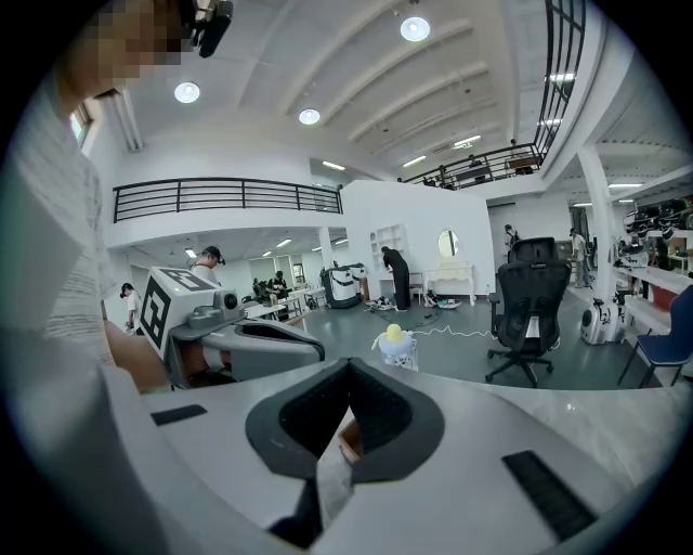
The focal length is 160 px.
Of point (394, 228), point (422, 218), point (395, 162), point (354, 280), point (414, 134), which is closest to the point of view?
point (422, 218)

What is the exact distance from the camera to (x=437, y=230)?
3301mm

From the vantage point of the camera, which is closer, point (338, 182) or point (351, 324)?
point (351, 324)

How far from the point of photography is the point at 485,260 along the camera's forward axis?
272.8cm

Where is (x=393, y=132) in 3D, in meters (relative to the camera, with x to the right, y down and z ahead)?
(1.711, -5.787, 5.024)

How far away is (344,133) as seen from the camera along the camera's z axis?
5140 mm

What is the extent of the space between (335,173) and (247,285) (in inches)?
241.85

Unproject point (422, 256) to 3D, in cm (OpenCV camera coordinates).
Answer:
(171.2, -55.3, 363.2)

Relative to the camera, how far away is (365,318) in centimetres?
325.1

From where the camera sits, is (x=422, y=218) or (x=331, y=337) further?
(x=422, y=218)

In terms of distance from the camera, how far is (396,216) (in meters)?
3.921

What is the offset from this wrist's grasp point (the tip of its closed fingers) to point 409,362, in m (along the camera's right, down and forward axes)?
(0.158, 0.156, 0.268)

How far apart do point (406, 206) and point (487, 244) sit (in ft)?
6.678

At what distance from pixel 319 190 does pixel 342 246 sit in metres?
2.573

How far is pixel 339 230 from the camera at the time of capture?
5.574m

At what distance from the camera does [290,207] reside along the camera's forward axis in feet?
14.035

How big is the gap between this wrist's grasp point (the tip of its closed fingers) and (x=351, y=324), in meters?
3.060

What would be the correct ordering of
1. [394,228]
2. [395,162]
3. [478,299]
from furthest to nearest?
[395,162], [394,228], [478,299]

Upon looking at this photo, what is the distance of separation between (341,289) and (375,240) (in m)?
1.686

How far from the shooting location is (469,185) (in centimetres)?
377.0

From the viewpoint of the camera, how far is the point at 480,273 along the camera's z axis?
2832 mm

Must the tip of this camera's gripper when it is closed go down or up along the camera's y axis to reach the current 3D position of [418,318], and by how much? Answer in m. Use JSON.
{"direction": "down", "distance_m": 0.636}

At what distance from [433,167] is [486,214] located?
5.324 m

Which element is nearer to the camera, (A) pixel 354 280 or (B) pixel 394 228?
(B) pixel 394 228

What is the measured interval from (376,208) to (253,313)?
3948 millimetres

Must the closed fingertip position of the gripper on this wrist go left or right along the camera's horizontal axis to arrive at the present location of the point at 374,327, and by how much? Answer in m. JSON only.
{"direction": "right", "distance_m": 0.420}

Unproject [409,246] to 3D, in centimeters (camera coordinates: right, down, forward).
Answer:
(146.0, -81.2, 381.1)
